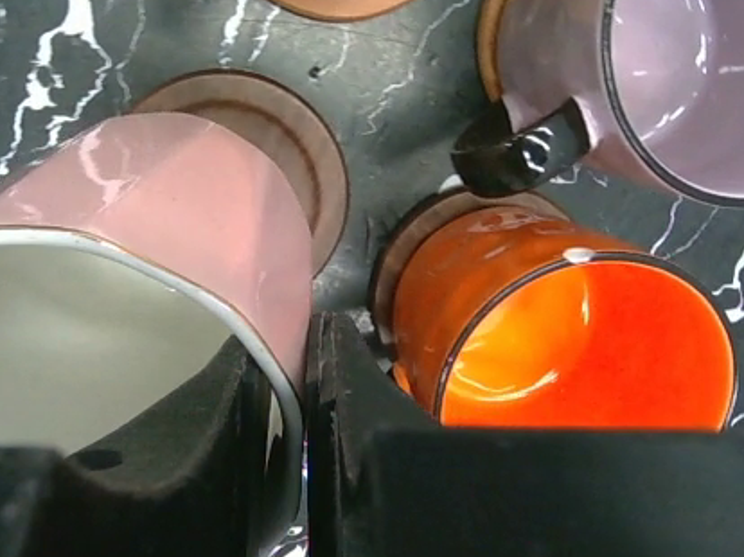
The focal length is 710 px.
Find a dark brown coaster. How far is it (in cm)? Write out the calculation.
Position in the image: (245, 103)
Edge pixels: (186, 76), (345, 216)
Span in the image = sqrt((345 - 186)**2 + (216 - 76)**2) = 212 px
Physical span ~ 7.5 cm
Depth = focal length * physical span / span in the image = 710 * 7.5 / 212 = 25.1 cm
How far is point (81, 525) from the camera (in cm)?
3.6
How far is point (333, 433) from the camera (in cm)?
8.2
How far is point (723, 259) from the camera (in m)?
0.293
